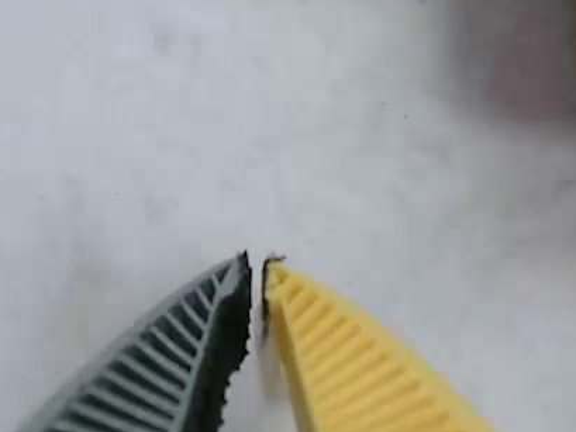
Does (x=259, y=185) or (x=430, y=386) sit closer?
(x=430, y=386)

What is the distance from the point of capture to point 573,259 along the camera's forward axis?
164 mm

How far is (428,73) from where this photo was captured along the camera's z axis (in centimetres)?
19.1

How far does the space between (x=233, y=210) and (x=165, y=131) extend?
4.1 centimetres

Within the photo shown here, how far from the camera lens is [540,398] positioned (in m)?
0.157

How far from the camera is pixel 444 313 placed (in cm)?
17.0

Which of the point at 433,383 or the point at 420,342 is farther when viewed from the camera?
the point at 420,342

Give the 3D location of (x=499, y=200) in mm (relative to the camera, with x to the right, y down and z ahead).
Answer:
(58, -4, 174)

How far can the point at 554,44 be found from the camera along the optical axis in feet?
0.589

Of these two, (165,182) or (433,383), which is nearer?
(433,383)

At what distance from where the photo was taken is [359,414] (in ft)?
0.315

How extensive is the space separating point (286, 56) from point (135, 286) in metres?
0.090

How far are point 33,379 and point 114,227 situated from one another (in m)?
0.054

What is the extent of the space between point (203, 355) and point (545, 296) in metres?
0.098

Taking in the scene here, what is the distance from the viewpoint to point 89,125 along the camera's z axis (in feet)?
0.757

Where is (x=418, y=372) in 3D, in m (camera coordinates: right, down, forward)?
(0.021, 0.024, 0.102)

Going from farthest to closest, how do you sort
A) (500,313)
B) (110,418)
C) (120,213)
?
(120,213) > (500,313) > (110,418)

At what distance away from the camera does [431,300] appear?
0.566ft

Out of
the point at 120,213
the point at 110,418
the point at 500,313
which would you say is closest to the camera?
the point at 110,418

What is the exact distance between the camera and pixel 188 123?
0.216 metres

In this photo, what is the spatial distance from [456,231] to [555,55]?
2.31 inches

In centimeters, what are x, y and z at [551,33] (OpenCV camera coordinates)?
(7.6, -5.3, 18.0)
